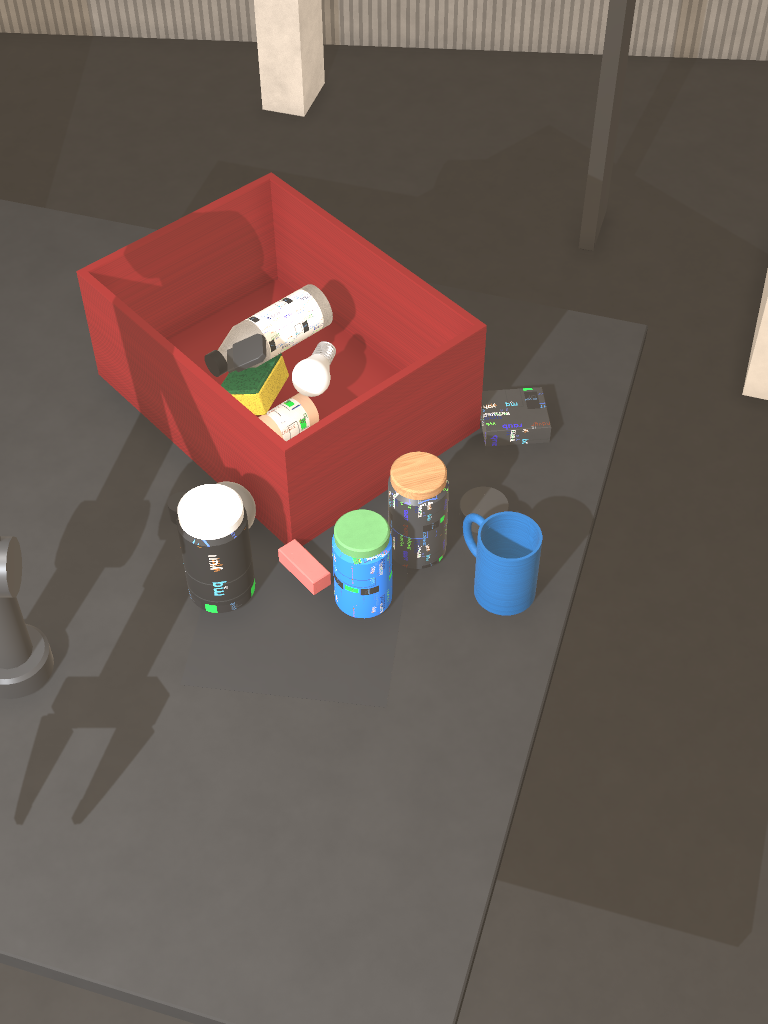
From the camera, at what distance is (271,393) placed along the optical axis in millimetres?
1716

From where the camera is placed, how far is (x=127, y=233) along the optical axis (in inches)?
79.18

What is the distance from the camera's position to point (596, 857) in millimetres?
2247

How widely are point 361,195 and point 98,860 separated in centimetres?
232.3

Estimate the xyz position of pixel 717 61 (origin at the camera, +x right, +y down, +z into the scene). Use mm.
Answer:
(899, -1215, 3781)

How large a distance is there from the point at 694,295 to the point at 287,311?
1671mm

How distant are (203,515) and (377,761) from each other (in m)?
0.313

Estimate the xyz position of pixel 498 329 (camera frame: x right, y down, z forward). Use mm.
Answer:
(153, -244, 1872)

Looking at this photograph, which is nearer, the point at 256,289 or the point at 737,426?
the point at 256,289

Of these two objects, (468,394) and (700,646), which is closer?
(468,394)

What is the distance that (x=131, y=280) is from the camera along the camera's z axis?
68.82 inches

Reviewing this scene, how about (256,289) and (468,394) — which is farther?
(256,289)

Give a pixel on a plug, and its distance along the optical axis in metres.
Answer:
(246, 353), 1.655 metres

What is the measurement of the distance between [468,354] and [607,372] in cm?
26.6

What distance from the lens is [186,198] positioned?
11.133 feet

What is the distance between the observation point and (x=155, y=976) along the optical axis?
1.291 meters

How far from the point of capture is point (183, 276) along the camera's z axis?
1807mm

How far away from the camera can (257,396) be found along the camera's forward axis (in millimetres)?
1686
